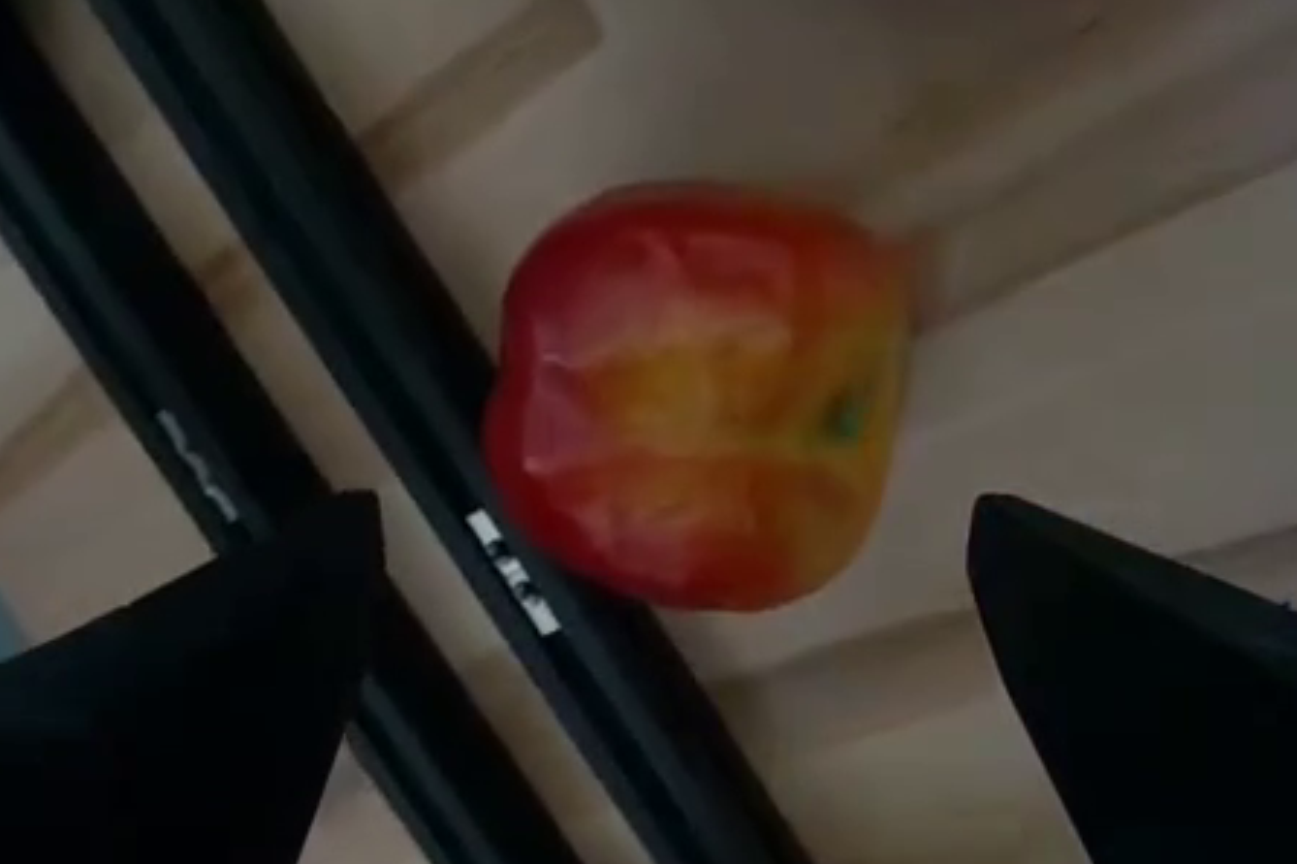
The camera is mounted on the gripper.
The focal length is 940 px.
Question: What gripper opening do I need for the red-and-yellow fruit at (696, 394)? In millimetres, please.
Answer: Maybe 60 mm.

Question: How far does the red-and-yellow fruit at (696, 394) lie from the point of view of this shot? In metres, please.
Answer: 0.125 m from the camera.

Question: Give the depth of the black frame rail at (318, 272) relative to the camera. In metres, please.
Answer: Approximately 0.180 m.

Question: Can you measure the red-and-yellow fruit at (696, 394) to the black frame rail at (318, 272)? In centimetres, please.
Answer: Approximately 8.9 cm.

